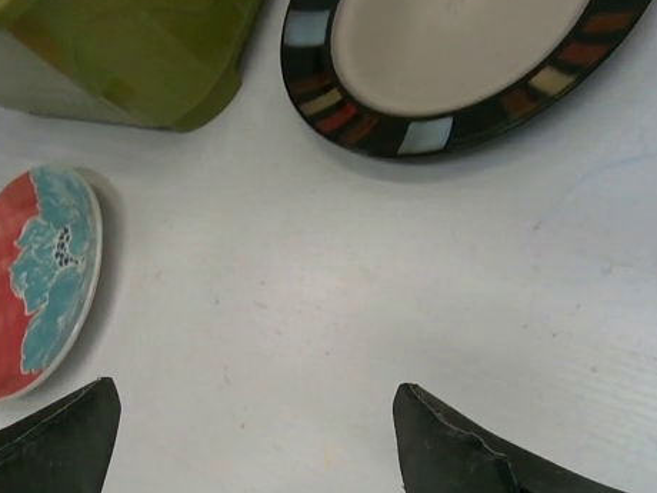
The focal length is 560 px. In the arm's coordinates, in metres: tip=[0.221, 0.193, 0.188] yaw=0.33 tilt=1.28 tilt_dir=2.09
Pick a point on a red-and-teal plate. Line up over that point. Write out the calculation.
Red-and-teal plate: pixel (23, 283)
Where the gripper would land: (443, 457)
Offset right in the picture ≈ -0.363 m
Offset up in the picture ≈ 0.173 m
Picture right, in the arm's axes = (cos(yaw), sin(yaw)) = (cos(0.33), sin(0.33)) = (0.946, 0.324)
Picture up, in the arm's axes = (-sin(yaw), cos(yaw)) = (-0.324, 0.946)
Move = offset right * picture right + offset up * picture up = -0.363 * (0.946, 0.324) + 0.173 * (-0.324, 0.946) = (-0.399, 0.046) m
Goal = tip + move = (0.221, 0.193) + (-0.399, 0.046) = (-0.178, 0.239) m
Distance to move = sqrt((-0.399)^2 + 0.046^2) = 0.402 m
Lined up before the move (within 0.02 m)? 0.402 >= 0.02, so no
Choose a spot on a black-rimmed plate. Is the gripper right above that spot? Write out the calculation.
Black-rimmed plate: pixel (464, 52)
Where the gripper would land: (443, 457)
Offset right in the picture ≈ 0.040 m
Offset up in the picture ≈ 0.224 m
Picture right, in the arm's axes = (cos(yaw), sin(yaw)) = (cos(0.33), sin(0.33)) = (0.946, 0.324)
Picture up, in the arm's axes = (-sin(yaw), cos(yaw)) = (-0.324, 0.946)
Move = offset right * picture right + offset up * picture up = 0.040 * (0.946, 0.324) + 0.224 * (-0.324, 0.946) = (-0.035, 0.225) m
Goal = tip + move = (0.221, 0.193) + (-0.035, 0.225) = (0.186, 0.418) m
Distance to move = sqrt((-0.035)^2 + 0.225^2) = 0.228 m
Lined up (within 0.02 m)? 0.228 >= 0.02, so no
